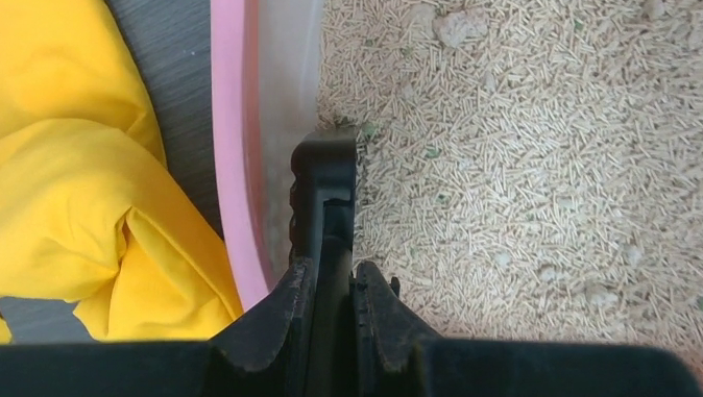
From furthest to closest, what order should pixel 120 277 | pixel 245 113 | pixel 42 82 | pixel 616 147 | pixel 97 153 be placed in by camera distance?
pixel 42 82
pixel 616 147
pixel 120 277
pixel 97 153
pixel 245 113

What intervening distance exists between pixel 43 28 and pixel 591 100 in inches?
13.63

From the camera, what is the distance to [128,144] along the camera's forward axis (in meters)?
0.203

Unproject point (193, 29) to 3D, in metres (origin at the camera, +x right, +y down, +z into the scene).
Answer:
(-0.104, -0.112, 0.298)

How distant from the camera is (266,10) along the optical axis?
0.693ft

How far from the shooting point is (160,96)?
31.3 centimetres

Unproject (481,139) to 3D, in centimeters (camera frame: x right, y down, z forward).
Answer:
(7.1, -3.2, 24.9)

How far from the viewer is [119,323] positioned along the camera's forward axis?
0.223 metres

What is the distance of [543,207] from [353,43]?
0.141m

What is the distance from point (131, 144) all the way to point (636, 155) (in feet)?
0.821

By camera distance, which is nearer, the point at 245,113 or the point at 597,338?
the point at 245,113

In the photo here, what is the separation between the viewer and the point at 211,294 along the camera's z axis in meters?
0.204

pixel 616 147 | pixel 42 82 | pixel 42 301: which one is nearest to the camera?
pixel 616 147

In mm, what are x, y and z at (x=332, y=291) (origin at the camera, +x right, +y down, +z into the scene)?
(-5, 26, 126)

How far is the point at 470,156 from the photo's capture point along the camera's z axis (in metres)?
0.253

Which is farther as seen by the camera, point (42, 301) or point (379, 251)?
point (42, 301)

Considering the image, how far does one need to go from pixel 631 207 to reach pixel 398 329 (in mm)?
213

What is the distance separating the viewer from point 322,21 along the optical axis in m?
0.257

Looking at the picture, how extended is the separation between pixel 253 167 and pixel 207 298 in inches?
3.01

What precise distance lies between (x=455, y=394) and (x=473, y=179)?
0.771ft

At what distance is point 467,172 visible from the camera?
10.10 inches

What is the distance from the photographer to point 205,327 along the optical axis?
0.218m

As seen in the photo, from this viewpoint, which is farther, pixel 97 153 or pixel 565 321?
pixel 565 321
